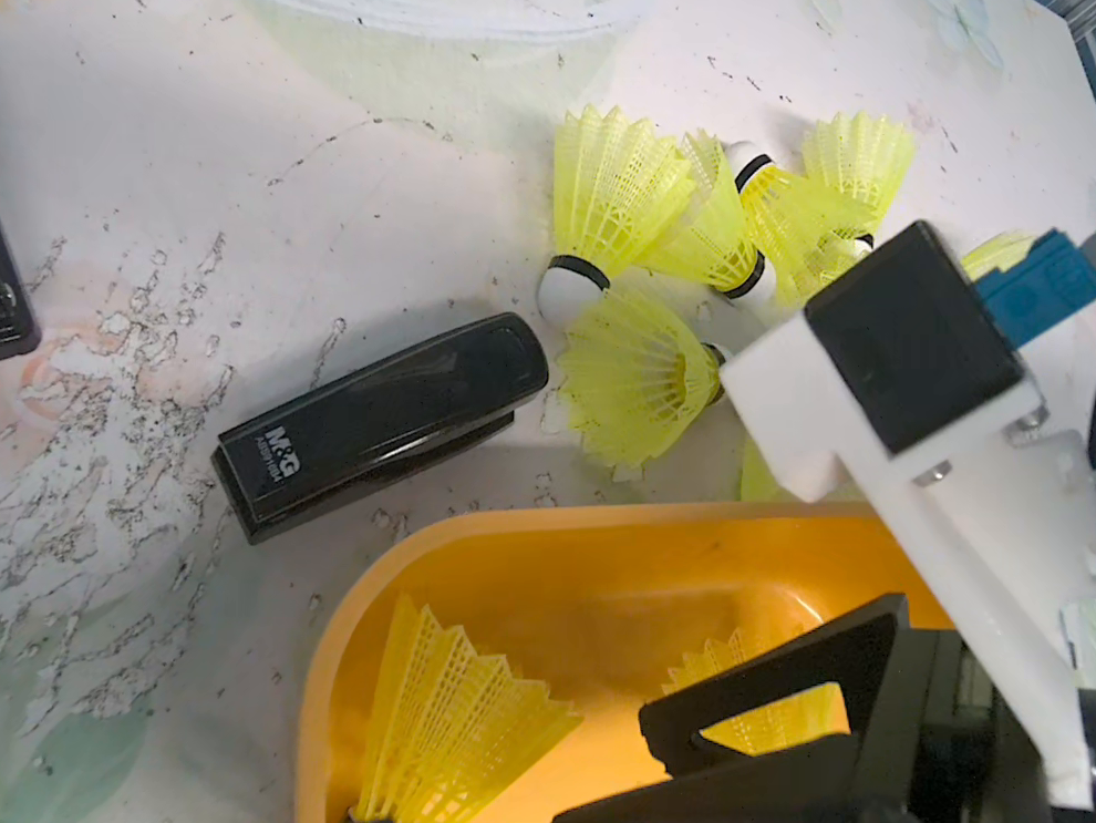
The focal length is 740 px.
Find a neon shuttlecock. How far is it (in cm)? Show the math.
Location: (623, 186)
Edges: (555, 213), (668, 226)
Span in the image = √((668 - 555)² + (226 - 213)²) = 114 px
True span ≈ 4.7 cm
Distance = focal length × true span / span in the image = 740 × 4.7 / 114 = 30.5 cm
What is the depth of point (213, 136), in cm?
26.3
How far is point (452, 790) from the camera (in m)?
0.195
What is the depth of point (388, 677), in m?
0.195
